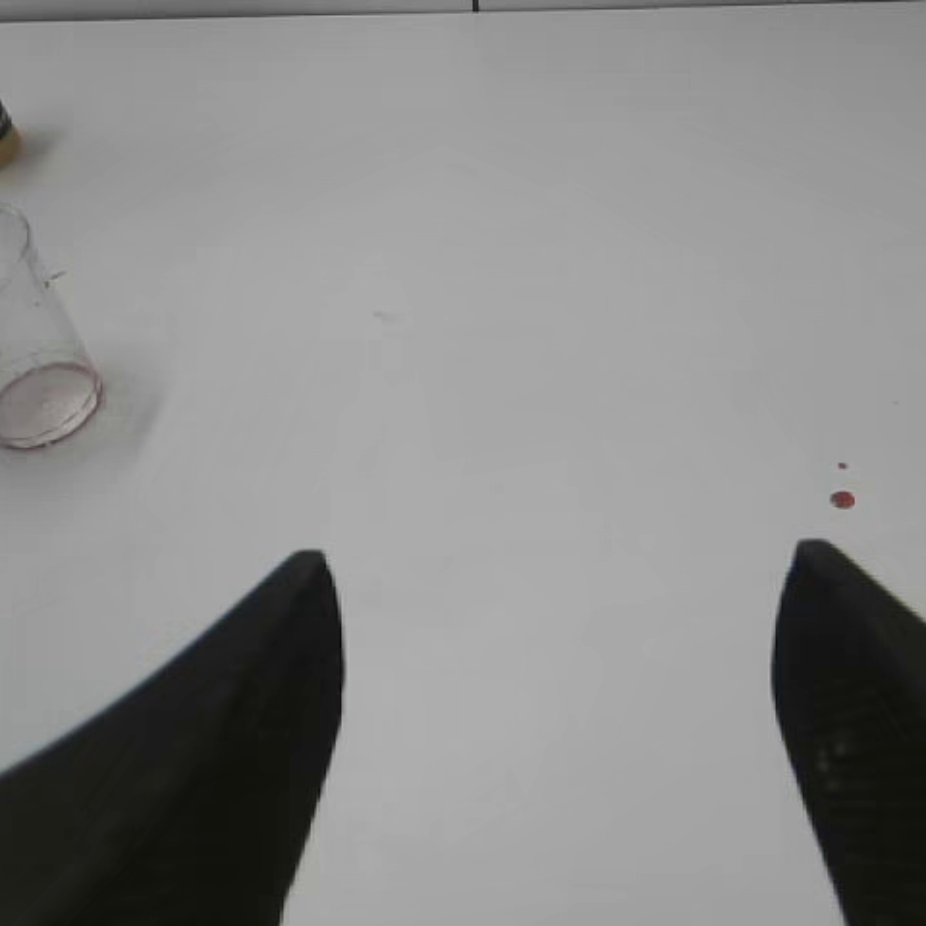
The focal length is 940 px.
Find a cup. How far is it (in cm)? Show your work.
Pixel: (24, 381)
Opposite edges: (26, 220), (26, 448)
Size in the image = 448 - 220 = 228 px
Physical size ≈ 9.9 cm
Distance = focal length · physical size / size in the image = 940 · 9.9 / 228 = 40.8 cm
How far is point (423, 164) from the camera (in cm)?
53.8
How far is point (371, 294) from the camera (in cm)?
47.5
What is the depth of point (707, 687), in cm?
34.2
